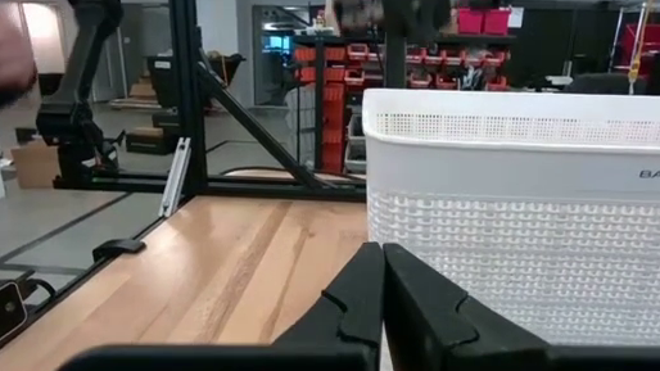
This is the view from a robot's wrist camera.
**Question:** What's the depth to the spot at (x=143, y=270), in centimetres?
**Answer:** 50.1 cm

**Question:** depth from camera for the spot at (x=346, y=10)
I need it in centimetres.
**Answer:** 47.2 cm

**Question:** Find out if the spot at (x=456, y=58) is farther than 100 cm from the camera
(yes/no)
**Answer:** yes

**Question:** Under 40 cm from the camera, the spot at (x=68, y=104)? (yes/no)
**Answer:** no

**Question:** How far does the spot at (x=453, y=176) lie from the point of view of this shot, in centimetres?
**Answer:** 16.9 cm

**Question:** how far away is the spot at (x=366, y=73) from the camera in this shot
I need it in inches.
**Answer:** 87.5 in

